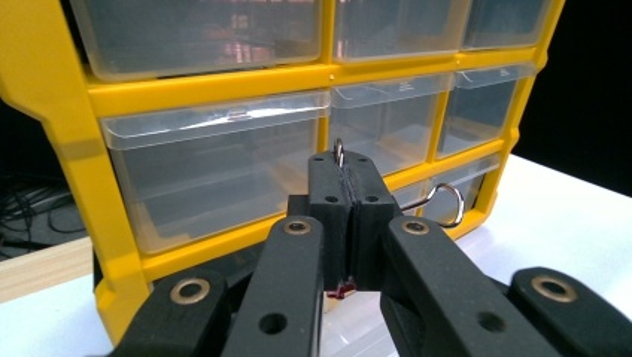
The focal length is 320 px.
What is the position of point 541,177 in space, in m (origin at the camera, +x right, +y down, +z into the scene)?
(0.376, -0.002, 0.536)

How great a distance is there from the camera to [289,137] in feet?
0.649

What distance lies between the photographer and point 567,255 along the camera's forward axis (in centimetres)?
37.1

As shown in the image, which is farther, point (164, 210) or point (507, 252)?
point (507, 252)

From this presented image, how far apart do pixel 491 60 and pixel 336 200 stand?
0.819 feet

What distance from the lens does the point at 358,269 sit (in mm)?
89

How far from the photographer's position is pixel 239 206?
0.656ft

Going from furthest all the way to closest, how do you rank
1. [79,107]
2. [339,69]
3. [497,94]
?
[497,94], [339,69], [79,107]

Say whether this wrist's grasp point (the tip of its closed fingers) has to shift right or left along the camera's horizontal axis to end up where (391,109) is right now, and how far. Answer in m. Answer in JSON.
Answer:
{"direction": "right", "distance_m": 0.046}

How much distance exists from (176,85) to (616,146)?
1183mm

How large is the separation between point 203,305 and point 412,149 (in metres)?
0.244

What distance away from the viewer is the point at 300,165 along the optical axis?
0.698 feet

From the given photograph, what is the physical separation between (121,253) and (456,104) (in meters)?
0.268

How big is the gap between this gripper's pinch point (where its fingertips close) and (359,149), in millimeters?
131

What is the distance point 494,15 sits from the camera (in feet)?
0.827

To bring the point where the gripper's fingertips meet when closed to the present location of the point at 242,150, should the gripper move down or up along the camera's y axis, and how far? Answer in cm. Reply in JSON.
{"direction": "up", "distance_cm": 2.3}

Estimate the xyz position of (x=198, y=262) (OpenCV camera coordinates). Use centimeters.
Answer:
(-7.0, 5.0, 19.4)

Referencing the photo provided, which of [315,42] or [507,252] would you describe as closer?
[315,42]

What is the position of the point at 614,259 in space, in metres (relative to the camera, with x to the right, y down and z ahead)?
(0.343, 0.093, 0.369)

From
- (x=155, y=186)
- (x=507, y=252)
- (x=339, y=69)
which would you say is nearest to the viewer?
(x=155, y=186)

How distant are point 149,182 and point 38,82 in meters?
0.061

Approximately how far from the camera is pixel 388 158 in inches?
10.33

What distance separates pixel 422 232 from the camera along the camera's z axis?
0.075m

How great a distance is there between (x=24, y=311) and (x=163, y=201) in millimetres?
234

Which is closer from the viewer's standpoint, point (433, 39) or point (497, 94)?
point (433, 39)

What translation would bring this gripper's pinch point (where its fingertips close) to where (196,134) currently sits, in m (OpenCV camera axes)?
(-0.067, -0.029, 0.042)

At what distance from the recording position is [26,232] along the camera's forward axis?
1330 mm
